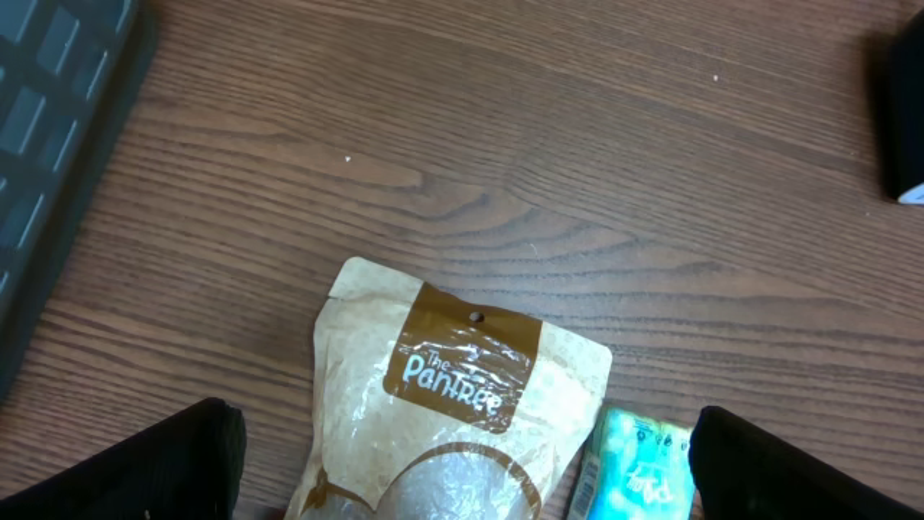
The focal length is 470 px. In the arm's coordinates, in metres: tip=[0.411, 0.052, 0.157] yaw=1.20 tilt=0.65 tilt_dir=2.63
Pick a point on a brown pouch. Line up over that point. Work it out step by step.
Brown pouch: pixel (449, 405)
Going straight down, the gripper lands at: (432, 381)
Offset right in the picture ≈ 0.008 m
Offset up in the picture ≈ -0.012 m
Picture right, in the arm's axes = (cos(yaw), sin(yaw)) = (cos(1.20), sin(1.20)) = (0.362, 0.932)
Picture up, in the arm's axes = (-sin(yaw), cos(yaw)) = (-0.932, 0.362)
Move = offset right × picture right + offset up × picture up = 0.008 × (0.362, 0.932) + (-0.012) × (-0.932, 0.362) = (0.014, 0.003) m
New position = tip + move = (0.411, 0.052) + (0.014, 0.003) = (0.425, 0.055) m
Length of the move = √(0.014² + 0.003²) = 0.014 m
Lined up before moving (within 0.02 m)? 0.014 < 0.02, so yes
